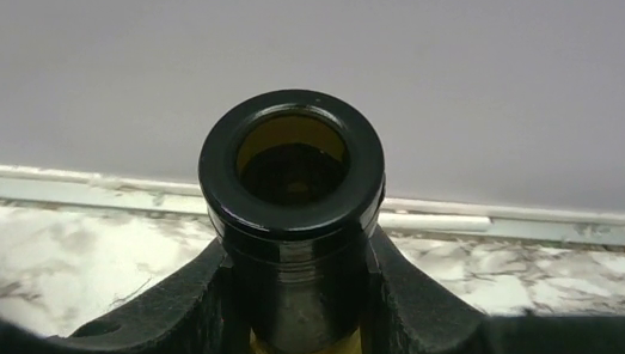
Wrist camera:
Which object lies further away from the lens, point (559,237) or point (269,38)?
point (559,237)

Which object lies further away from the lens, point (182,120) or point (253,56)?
point (182,120)

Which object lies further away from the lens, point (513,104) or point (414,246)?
point (414,246)

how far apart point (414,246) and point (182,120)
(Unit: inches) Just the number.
8.0

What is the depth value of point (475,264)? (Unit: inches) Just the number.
15.8

